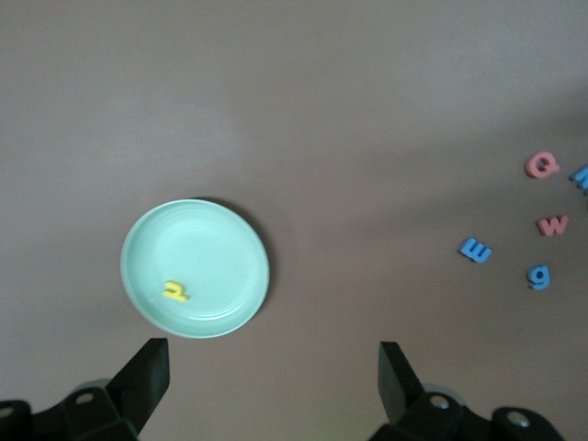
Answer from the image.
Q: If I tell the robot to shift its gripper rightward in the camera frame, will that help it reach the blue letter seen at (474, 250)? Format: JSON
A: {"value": "yes"}
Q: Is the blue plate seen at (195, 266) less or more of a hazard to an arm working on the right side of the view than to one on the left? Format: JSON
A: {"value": "less"}
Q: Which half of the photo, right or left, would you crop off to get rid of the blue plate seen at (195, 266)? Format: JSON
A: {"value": "left"}
